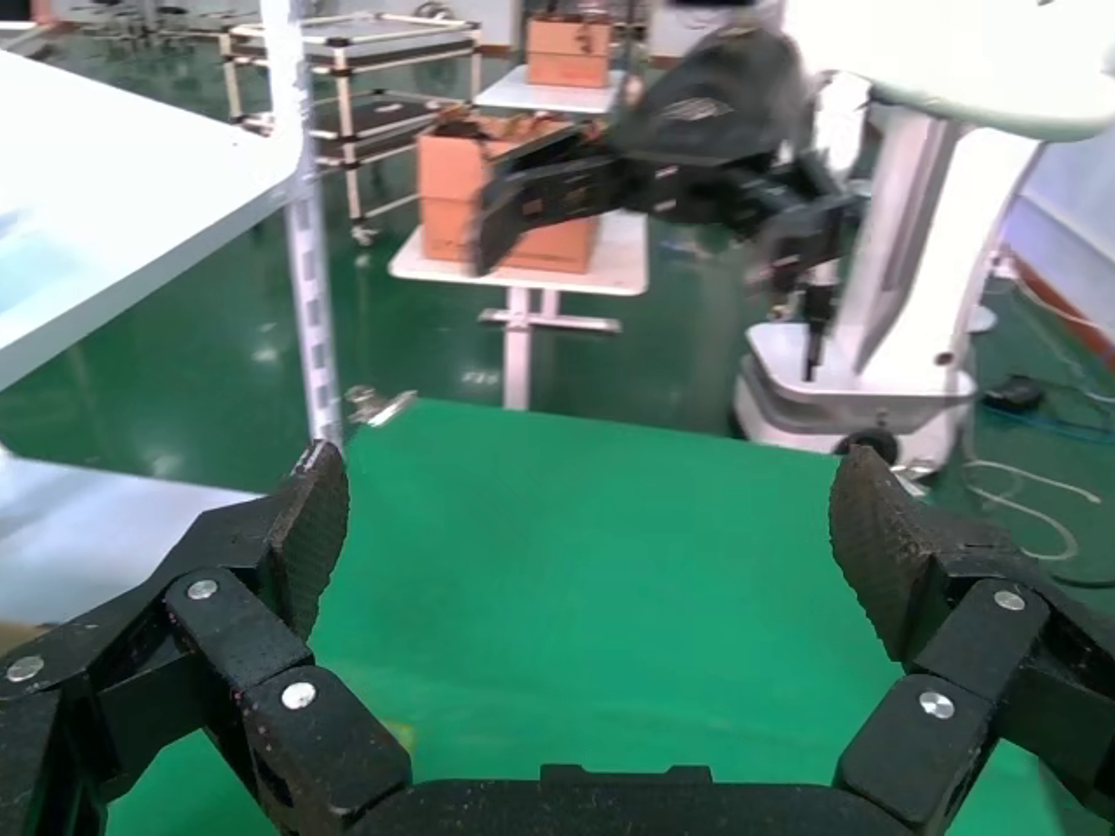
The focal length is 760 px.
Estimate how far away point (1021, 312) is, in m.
3.13
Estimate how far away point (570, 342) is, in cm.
267.1
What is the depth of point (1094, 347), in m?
2.82
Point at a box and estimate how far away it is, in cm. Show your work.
Location: (568, 39)
Edge pixels: (526, 49), (608, 53)
Size in pixels = √((608 − 526)² + (53 − 49)²) = 82 px
True size ≈ 28.2 cm
Distance from the camera = focal length × true size ÷ size in pixels = 760 × 28.2 ÷ 82 = 261.4 cm
